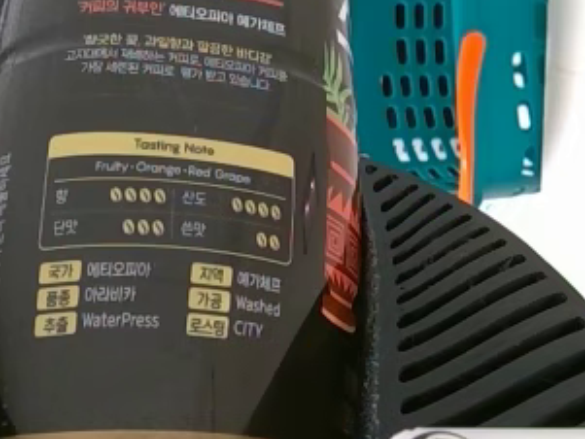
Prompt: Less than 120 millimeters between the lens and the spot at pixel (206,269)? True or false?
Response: True

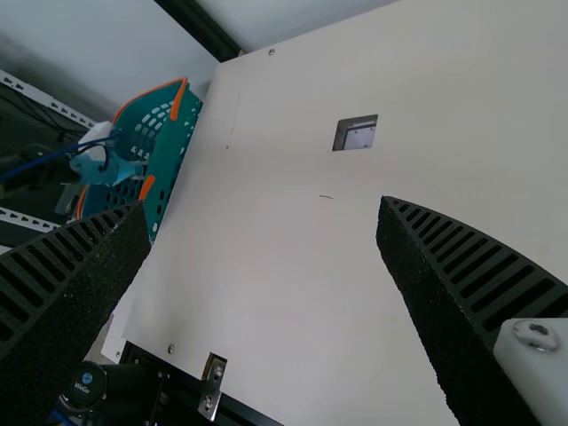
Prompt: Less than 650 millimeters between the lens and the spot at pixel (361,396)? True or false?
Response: True

